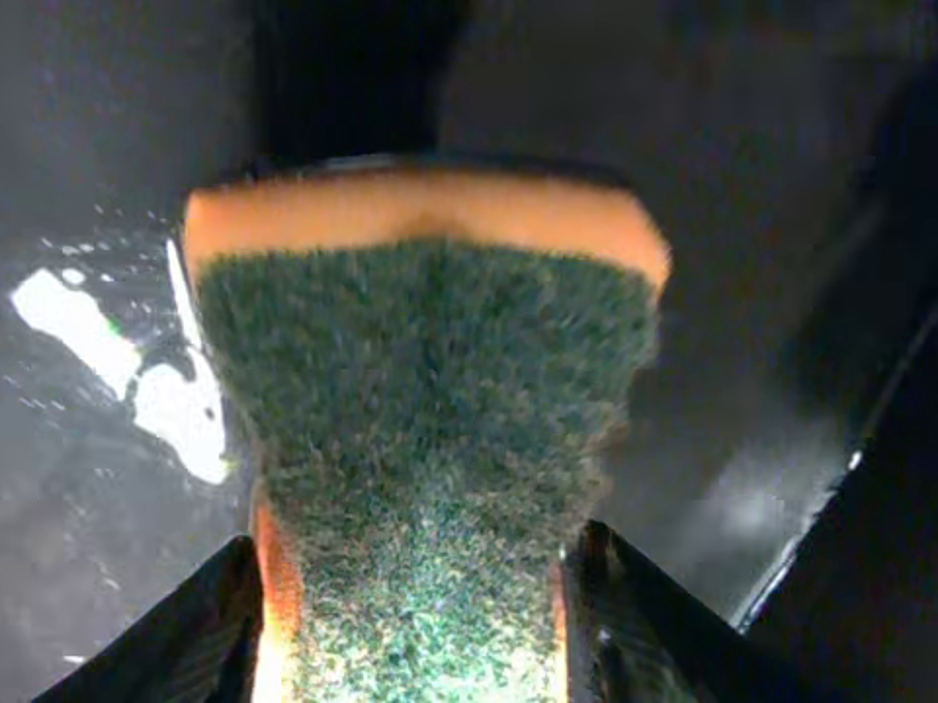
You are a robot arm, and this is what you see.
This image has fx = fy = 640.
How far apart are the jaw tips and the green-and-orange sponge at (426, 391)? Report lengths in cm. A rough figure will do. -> ~4 centimetres
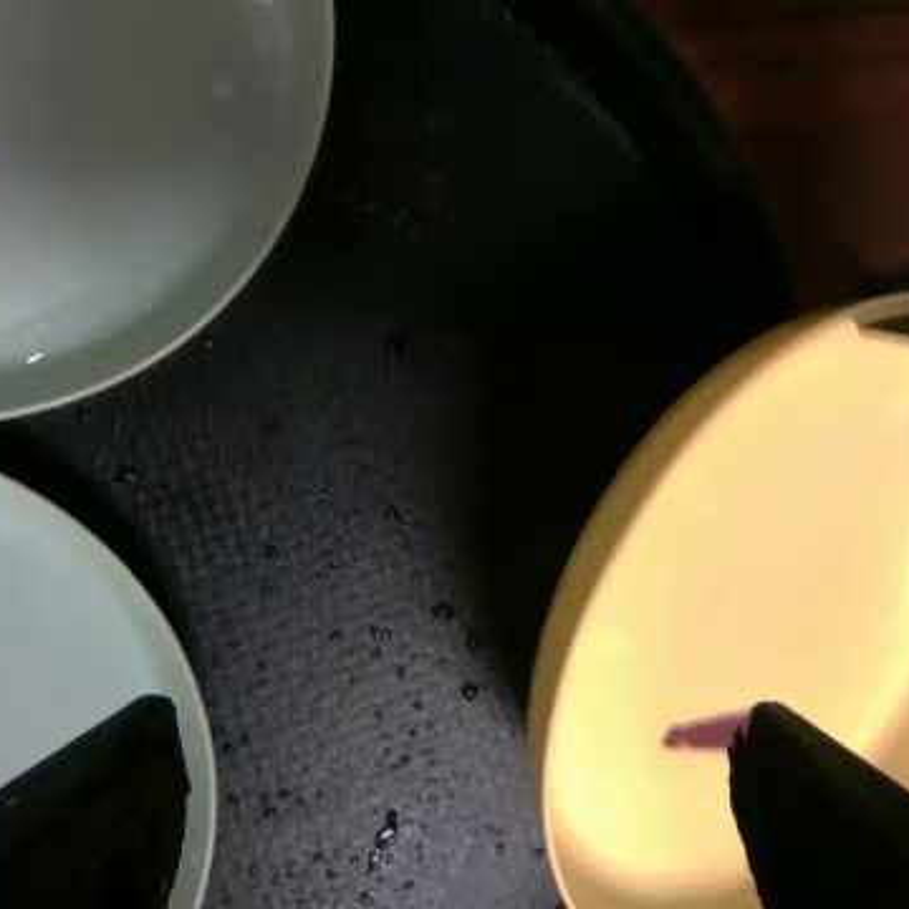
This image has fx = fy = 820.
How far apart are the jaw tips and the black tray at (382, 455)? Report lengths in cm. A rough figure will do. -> ~14 centimetres
